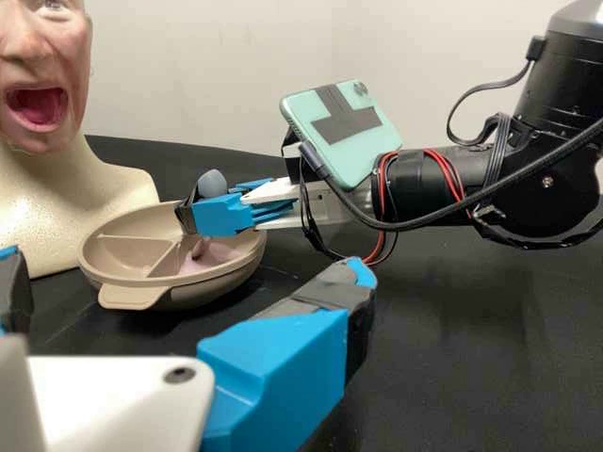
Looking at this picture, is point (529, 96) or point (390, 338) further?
point (390, 338)

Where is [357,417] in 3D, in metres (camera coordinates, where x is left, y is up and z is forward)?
(-0.039, -0.132, 0.285)

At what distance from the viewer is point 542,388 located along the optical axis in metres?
0.299

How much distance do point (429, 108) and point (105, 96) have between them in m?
0.679

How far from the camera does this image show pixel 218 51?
752 millimetres

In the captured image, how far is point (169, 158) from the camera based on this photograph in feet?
2.305

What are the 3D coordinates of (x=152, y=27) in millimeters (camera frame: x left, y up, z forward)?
(281, 376, 784)

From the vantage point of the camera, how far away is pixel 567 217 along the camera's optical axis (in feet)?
0.847

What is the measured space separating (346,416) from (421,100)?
0.525 m

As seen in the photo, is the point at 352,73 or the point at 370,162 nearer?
the point at 370,162

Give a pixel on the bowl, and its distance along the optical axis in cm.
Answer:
(105, 275), 34.4 cm

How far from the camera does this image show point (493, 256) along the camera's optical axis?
43.6 centimetres

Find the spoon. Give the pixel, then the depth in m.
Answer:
[209, 182], 0.366 m

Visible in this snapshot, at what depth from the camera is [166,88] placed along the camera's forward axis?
82.5cm

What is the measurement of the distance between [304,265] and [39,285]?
271 millimetres

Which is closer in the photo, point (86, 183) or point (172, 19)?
point (86, 183)

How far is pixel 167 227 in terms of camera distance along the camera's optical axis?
45.0 centimetres

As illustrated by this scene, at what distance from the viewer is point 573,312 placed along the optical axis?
14.24 inches

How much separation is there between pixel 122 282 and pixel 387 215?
21.9 centimetres
